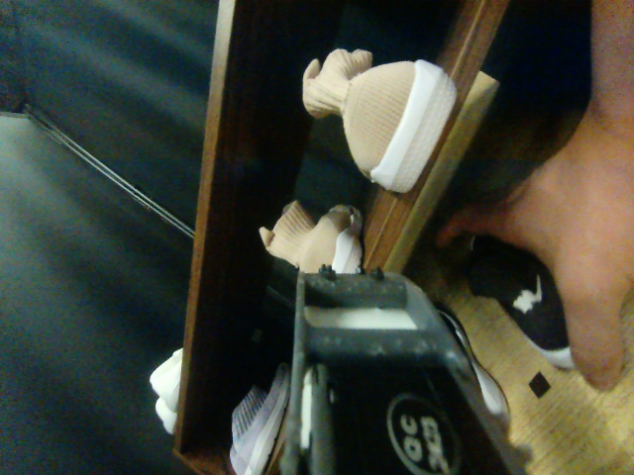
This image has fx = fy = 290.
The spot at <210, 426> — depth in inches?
Around 13.2 in

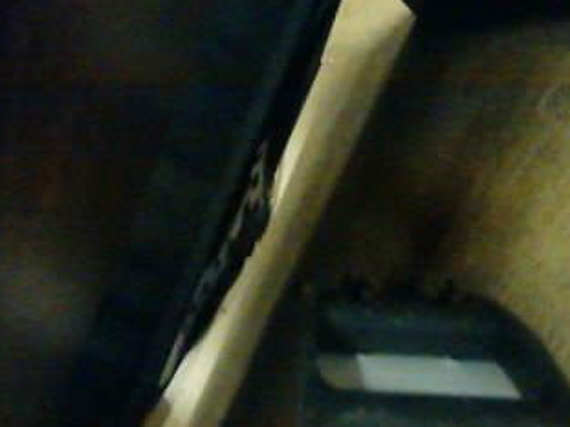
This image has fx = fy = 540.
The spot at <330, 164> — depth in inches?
Around 12.7 in

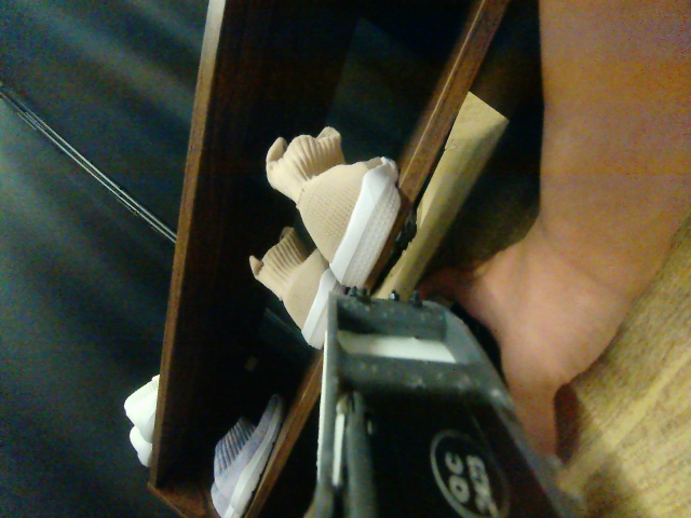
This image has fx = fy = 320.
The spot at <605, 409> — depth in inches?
Around 5.2 in

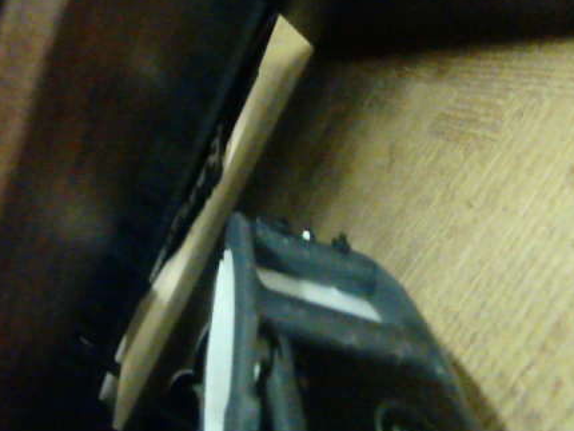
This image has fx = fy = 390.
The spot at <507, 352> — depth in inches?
Around 4.0 in

